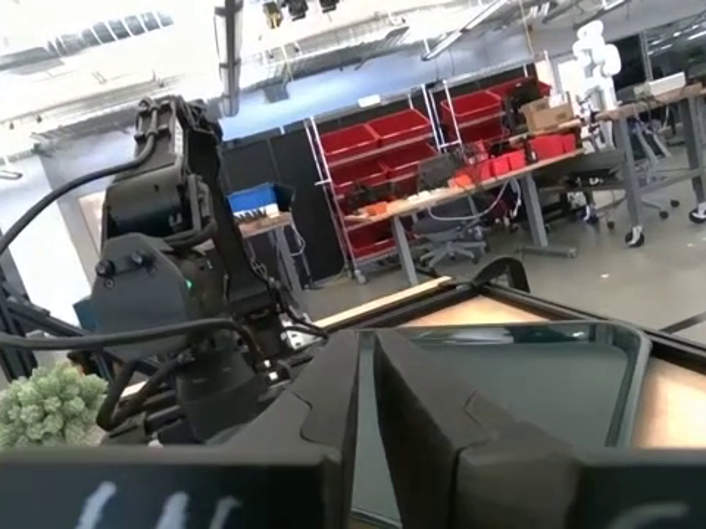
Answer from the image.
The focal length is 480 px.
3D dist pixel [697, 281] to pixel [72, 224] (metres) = 5.01
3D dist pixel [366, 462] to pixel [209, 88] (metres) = 5.04
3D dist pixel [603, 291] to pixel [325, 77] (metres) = 3.55
